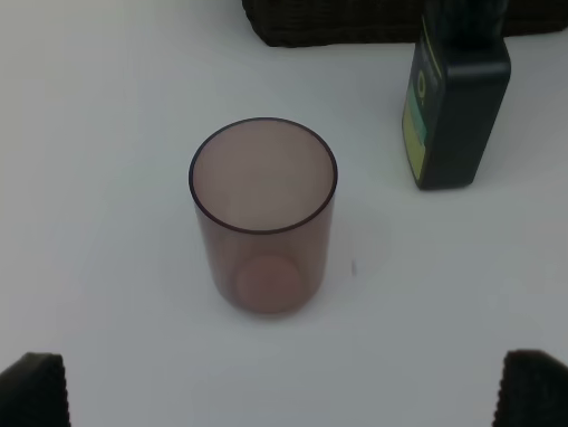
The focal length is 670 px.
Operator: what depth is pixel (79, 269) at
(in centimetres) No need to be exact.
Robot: I'd estimate 39cm.
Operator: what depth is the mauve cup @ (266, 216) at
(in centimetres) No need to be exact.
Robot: I'd estimate 38cm.
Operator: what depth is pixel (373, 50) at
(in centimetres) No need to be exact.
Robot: I'd estimate 50cm.
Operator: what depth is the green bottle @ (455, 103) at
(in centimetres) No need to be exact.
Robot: I'd estimate 36cm.
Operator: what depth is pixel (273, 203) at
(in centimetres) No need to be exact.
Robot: I'd estimate 37cm.
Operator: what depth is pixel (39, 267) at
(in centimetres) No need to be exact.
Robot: I'd estimate 39cm.
